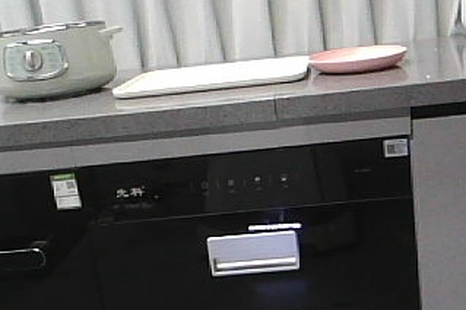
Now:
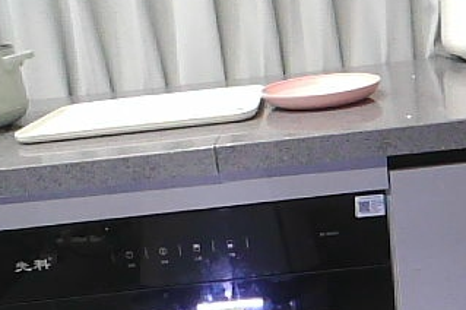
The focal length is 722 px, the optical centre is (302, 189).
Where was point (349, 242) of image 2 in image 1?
[379, 177]
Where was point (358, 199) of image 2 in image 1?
[386, 142]
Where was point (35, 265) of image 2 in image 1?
[132, 192]
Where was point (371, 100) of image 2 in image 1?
[399, 66]
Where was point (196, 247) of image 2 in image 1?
[257, 180]
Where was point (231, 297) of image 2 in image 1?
[283, 221]
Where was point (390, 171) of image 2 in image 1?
[413, 120]
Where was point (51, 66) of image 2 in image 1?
[128, 42]
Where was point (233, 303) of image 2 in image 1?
[285, 225]
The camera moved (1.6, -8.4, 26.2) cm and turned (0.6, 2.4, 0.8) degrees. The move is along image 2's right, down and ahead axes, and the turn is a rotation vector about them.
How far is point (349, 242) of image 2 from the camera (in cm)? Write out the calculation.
Same point in image 1: (379, 177)
Lens distortion: small
Without the rotation = (379, 177) rotated by (-0.6, -2.4, -0.8) degrees = (348, 184)
Parallax in y = 184 - 242 = -58 px
Pixels from centre = 184 - 189 = -5 px
Depth = (focal length * move down - pixels from centre * move ahead) / parallax = (722 * (-8.4) - (-5) * 26.2) / (-58) = (-6064.8 - (-131)) / (-58) = -5933.8 / (-58) = 102.3 cm
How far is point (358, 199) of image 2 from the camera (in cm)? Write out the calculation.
Same point in image 1: (386, 142)
Lens distortion: small
Without the rotation = (386, 142) rotated by (-0.6, -2.4, -0.8) degrees = (355, 149)
Parallax in y = 149 - 199 = -50 px
Pixels from centre = 149 - 189 = -40 px
Depth = (focal length * move down - pixels from centre * move ahead) / parallax = (722 * (-8.4) - (-40) * 26.2) / (-50) = (-6064.8 - (-1048)) / (-50) = -5016.8 / (-50) = 100.3 cm
